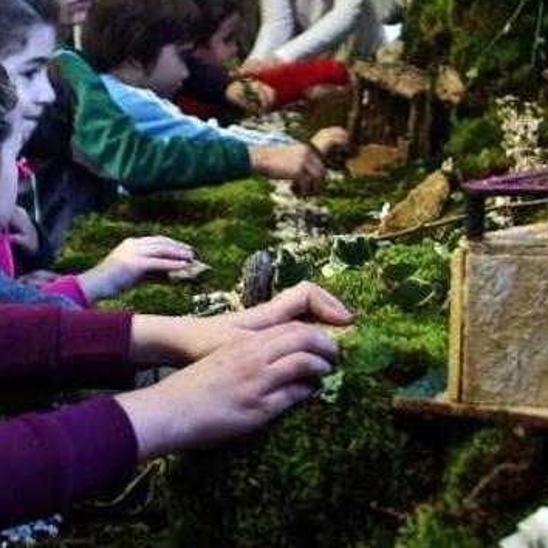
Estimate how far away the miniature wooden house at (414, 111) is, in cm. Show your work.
Edges: (348, 89), (466, 90)
Real size ≈ 23.4 cm
Size in the image = √((466 − 348)² + (90 − 89)²) = 118 px
Focal length ≈ 1960 px
Depth = focal length × real size / size in the image = 1960 × 23.4 / 118 = 388.7 cm
